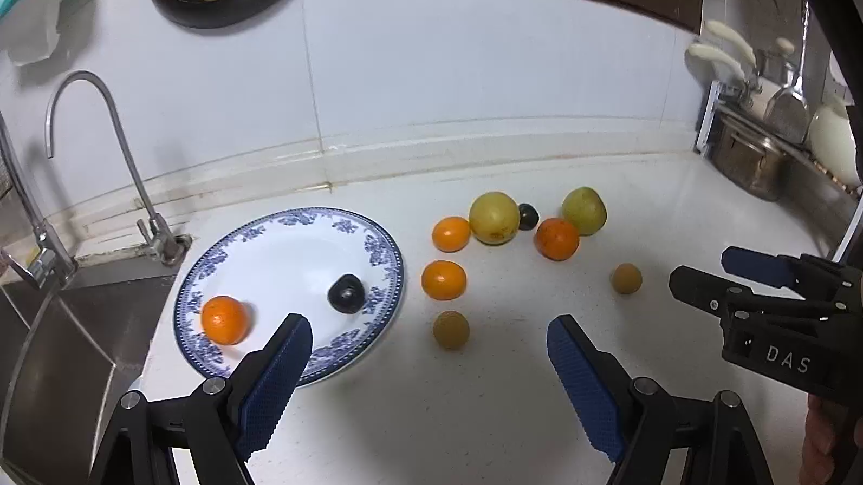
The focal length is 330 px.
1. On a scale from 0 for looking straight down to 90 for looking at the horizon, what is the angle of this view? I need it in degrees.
51
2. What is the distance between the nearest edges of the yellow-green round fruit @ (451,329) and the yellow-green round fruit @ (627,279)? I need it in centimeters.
14
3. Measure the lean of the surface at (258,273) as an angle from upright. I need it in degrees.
89
